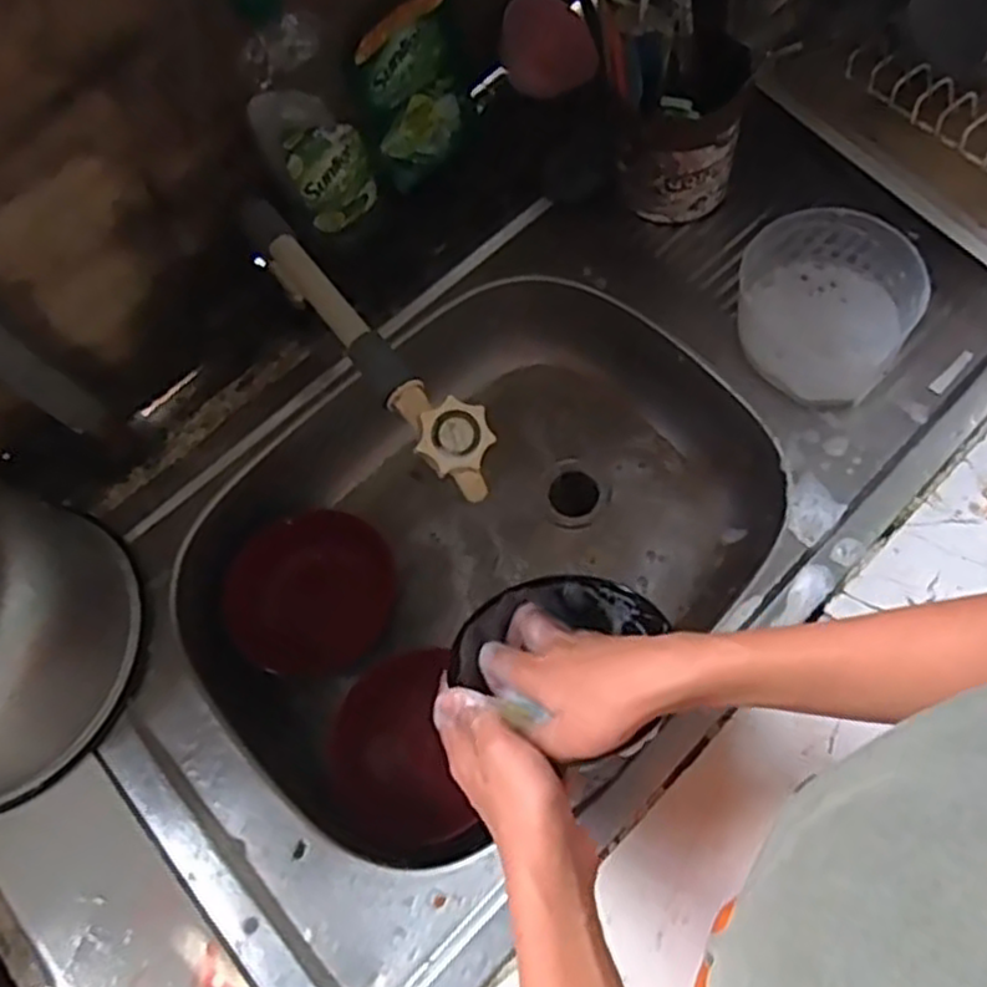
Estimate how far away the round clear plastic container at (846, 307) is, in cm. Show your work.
Opposite edges: (833, 207), (833, 407)
True span ≈ 16.5 cm
Span in the image = 407 − 207 = 200 px
Focal length ≈ 840 px
Depth = focal length × true span / span in the image = 840 × 16.5 / 200 = 69.3 cm
